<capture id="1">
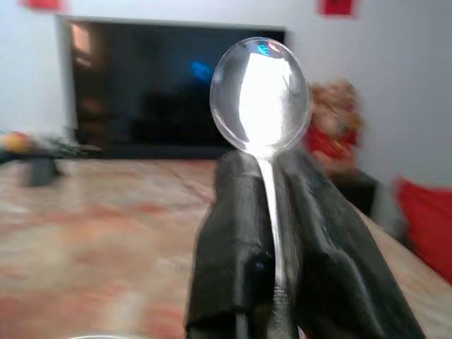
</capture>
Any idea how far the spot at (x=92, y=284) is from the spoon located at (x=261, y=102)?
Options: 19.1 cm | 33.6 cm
33.6 cm
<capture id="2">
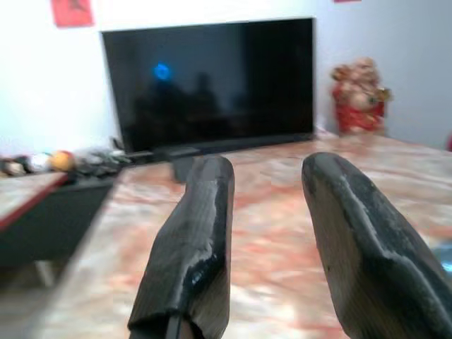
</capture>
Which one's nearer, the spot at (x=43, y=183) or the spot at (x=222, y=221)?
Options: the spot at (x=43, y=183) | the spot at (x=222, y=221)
the spot at (x=222, y=221)
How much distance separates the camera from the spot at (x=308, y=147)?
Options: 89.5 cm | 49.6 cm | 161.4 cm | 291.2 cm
89.5 cm
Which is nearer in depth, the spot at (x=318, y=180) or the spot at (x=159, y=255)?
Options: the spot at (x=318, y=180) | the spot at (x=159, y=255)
the spot at (x=159, y=255)
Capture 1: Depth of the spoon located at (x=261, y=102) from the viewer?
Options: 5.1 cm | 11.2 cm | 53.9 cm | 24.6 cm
11.2 cm
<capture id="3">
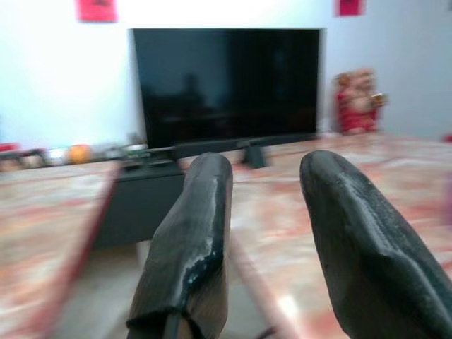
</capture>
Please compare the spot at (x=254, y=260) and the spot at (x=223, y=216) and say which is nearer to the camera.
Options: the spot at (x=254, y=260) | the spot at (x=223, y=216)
the spot at (x=223, y=216)
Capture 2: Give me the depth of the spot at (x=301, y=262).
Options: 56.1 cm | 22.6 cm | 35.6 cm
35.6 cm
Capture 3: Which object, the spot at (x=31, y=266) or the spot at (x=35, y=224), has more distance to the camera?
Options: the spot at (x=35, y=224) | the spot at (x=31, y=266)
the spot at (x=35, y=224)
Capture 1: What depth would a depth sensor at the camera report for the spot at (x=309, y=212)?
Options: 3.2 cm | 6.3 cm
6.3 cm
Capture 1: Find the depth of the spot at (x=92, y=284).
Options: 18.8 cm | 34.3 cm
34.3 cm
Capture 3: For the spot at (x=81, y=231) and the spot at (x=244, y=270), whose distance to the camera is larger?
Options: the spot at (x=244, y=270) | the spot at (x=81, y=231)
the spot at (x=81, y=231)
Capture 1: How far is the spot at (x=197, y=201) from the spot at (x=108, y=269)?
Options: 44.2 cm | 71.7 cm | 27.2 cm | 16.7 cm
27.2 cm
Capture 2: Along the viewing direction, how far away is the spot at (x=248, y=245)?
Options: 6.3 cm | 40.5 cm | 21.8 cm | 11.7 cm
40.5 cm
